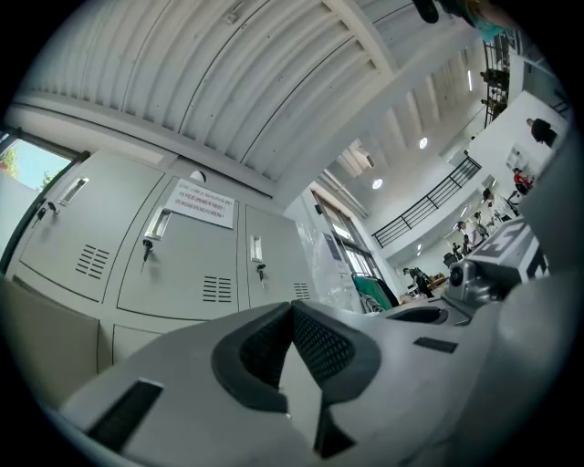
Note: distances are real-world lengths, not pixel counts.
Q: Judging from the image, how far is the spot at (332,127) from the spot at (248,172)?
A: About 99 centimeters.
Q: distance camera the spot at (352,244)
A: About 365 centimeters.
Q: What's the depth to the spot at (231,292)?
A: About 31 centimeters.
Q: Which is the more distant of the spot at (332,127) and the spot at (248,172)?
A: The spot at (248,172).
